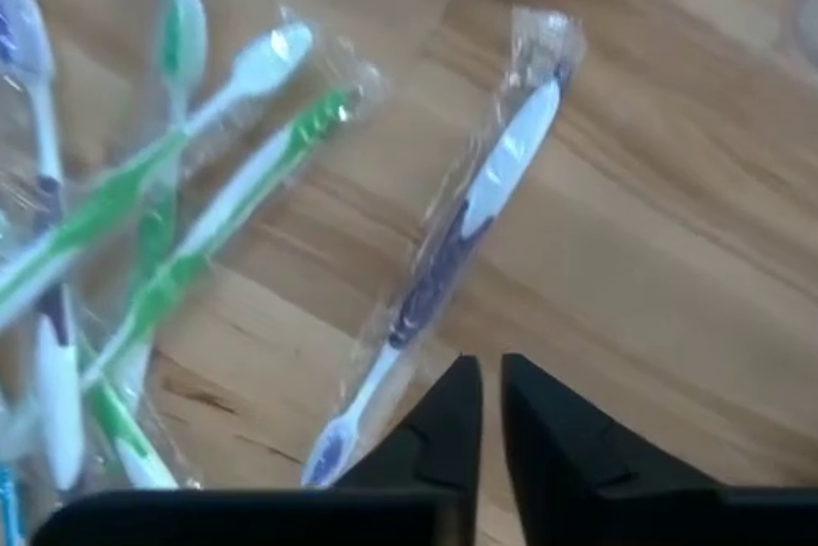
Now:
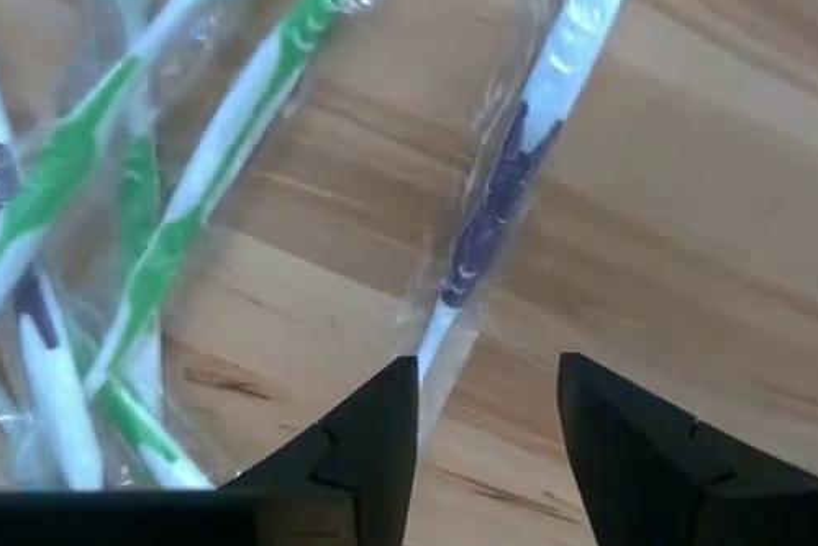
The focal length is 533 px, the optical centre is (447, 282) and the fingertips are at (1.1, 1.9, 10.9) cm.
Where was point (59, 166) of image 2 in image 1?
[105, 204]
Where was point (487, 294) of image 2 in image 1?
[424, 341]
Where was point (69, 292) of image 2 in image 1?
[84, 303]
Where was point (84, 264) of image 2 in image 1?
[99, 282]
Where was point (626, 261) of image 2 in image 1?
[534, 328]
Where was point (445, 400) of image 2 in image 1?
[382, 427]
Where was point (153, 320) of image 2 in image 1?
[149, 334]
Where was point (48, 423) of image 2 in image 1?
[44, 409]
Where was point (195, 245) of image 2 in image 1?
[198, 276]
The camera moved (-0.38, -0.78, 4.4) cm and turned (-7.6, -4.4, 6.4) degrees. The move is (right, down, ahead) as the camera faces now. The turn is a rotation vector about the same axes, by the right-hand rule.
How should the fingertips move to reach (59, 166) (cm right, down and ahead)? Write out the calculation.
In image 1: (105, 204)
Lens distortion: small
Corrected for the turn = (105, 204) rotated by (7.6, 4.4, -6.4) degrees = (143, 171)
Shift in x = 143 - 59 = 84 px
Pixels from centre = 143 - 447 = -304 px
Depth = (focal length × move right - pixels from centre × move ahead) / shift = (533 × (-0.38) - (-304) × 4.4) / 84 = (-202.54 - (-1337.6)) / 84 = 1135.06 / 84 = 13.5 cm
Right of the camera = (x - centre x) × depth / focal length = (59 - 447) × 13.5 / 533 = -9.8 cm
Down from the camera = (y - centre y) × depth / focal length = (166 - 282) × 13.5 / 533 = -2.9 cm
From the fingertips = (right, down, depth) - fingertips = (-9.8, -2.9, 13.5) - (1.1, 1.9, 10.9) = (-10.9, -4.8, 2.6) cm
Would the fingertips close on that exact spot? no
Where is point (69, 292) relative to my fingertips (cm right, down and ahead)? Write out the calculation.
In image 1: (84, 303)
Lens distortion: small
Corrected for the turn = (84, 303) rotated by (7.6, 4.4, -6.4) degrees = (142, 269)
Shift in x = 142 - 69 = 73 px
Pixels from centre = 142 - 447 = -305 px
Depth = (focal length × move right - pixels from centre × move ahead) / shift = (533 × (-0.38) - (-305) × 4.4) / 73 = (-202.54 - (-1342)) / 73 = 1139.46 / 73 = 15.6 cm
Right of the camera = (x - centre x) × depth / focal length = (69 - 447) × 15.6 / 533 = -11.1 cm
Down from the camera = (y - centre y) × depth / focal length = (292 - 282) × 15.6 / 533 = 0.3 cm
From the fingertips = (right, down, depth) - fingertips = (-11.1, 0.3, 15.6) - (1.1, 1.9, 10.9) = (-12.2, -1.6, 4.7) cm
Would the fingertips close on that exact spot? no
